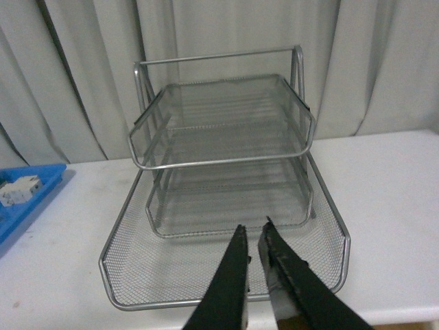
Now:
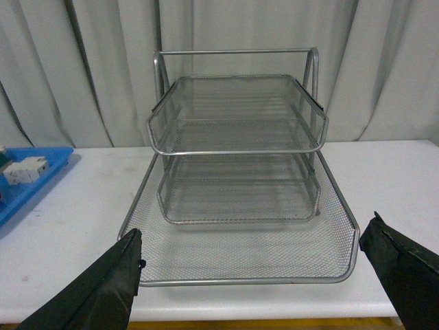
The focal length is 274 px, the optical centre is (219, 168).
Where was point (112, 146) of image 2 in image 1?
[106, 158]
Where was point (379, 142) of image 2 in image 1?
[378, 136]
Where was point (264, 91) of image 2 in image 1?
[253, 92]
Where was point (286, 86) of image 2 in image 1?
[275, 86]
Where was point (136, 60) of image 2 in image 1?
[121, 71]
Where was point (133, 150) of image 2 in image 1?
[126, 162]
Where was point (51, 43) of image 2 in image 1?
[34, 62]
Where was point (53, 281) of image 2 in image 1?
[45, 305]
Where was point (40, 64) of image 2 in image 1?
[26, 83]
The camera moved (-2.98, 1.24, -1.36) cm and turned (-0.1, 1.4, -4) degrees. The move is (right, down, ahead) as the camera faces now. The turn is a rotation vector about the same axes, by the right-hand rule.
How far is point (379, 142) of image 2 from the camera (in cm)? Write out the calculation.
Match in image 1: (378, 136)
Lens distortion: small
Corrected for the turn = (378, 136) rotated by (0.1, -1.4, 4) degrees = (371, 147)
Disparity in x = 371 − 379 = -8 px, too small to triangulate
Depth ≈ 72.4 cm
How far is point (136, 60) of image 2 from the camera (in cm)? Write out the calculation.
Match in image 1: (121, 71)
Lens distortion: small
Corrected for the turn = (121, 71) rotated by (0.1, -1.4, 4) degrees = (120, 63)
Disparity in x = 120 − 136 = -16 px
Pixels from centre = 120 − 219 = -99 px
Depth = (focal length × move right − pixels from centre × move ahead) / disparity = (274 × (-2.98) − (-99) × (-1.36)) / (-16) = (-816.52 − 134.64) / (-16) = -951.16 / (-16) = 59.4 cm
